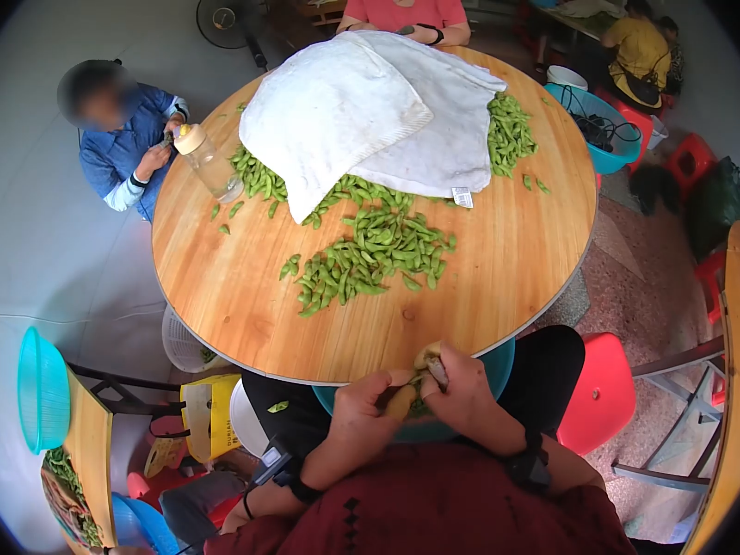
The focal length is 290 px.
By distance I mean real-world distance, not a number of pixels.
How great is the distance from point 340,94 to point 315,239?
0.244m

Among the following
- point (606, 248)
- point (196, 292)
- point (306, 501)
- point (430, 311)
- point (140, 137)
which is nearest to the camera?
point (306, 501)

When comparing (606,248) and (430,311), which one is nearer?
(430,311)

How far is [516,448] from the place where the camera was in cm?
24.3

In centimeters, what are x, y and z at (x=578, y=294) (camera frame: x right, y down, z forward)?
(95.8, 8.2, 104.7)

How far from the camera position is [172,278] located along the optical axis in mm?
493

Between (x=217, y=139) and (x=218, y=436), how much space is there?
92.4 cm

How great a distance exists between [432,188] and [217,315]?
1.381ft

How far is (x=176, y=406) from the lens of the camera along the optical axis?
69.7cm

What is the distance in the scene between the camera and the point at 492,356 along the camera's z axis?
1.709ft

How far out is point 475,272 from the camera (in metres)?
0.404

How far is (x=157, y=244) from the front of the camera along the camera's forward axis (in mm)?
548

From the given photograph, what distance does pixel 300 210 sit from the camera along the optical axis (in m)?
0.471

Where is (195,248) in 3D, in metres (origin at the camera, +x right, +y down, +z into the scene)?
(-0.361, -0.059, 0.511)

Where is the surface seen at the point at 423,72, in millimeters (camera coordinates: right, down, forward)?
(94, -344, 383)

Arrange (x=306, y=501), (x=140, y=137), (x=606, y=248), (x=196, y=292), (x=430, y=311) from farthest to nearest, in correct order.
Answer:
(x=606, y=248), (x=140, y=137), (x=196, y=292), (x=430, y=311), (x=306, y=501)

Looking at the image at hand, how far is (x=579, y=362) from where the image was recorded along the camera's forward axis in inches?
17.34

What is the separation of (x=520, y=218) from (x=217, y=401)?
0.931m

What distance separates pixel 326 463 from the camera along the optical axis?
0.820 feet

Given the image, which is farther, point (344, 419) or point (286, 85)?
point (286, 85)

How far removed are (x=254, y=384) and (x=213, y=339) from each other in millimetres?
150

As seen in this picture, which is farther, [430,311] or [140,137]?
[140,137]

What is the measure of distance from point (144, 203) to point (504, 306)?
46.53 inches
